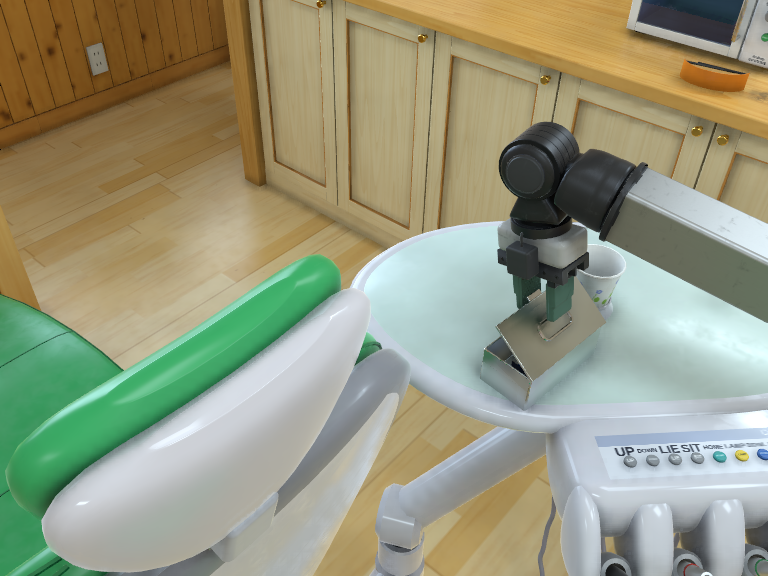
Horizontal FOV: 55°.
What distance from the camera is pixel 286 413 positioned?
0.387 m

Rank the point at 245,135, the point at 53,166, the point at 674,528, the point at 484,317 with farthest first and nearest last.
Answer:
the point at 53,166 → the point at 245,135 → the point at 484,317 → the point at 674,528

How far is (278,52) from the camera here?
2.382m

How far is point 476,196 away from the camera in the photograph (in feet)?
6.940

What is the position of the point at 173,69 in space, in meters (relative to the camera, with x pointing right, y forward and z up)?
(-0.990, 3.433, 1.028)

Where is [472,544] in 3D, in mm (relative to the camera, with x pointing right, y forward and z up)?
(201, 1662, -584)

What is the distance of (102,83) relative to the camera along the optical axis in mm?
3193

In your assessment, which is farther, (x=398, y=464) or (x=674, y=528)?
(x=398, y=464)

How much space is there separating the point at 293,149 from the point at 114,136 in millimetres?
952

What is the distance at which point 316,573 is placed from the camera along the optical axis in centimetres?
160.2

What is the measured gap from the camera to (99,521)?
331 millimetres

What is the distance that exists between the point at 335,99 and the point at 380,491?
1.216 m

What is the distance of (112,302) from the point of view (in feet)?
7.443

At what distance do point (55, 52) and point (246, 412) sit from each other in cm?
307.4

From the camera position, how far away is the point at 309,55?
2.291 meters

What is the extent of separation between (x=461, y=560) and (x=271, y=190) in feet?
5.300

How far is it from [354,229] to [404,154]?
433 mm

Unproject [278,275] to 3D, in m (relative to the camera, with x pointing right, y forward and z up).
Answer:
(-0.060, 0.418, 0.007)

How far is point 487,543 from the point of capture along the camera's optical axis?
1664 mm

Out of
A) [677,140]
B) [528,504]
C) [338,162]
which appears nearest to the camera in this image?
[677,140]

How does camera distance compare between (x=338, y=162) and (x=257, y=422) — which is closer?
(x=257, y=422)

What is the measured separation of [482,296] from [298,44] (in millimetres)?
1517

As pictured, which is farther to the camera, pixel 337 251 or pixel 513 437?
pixel 337 251
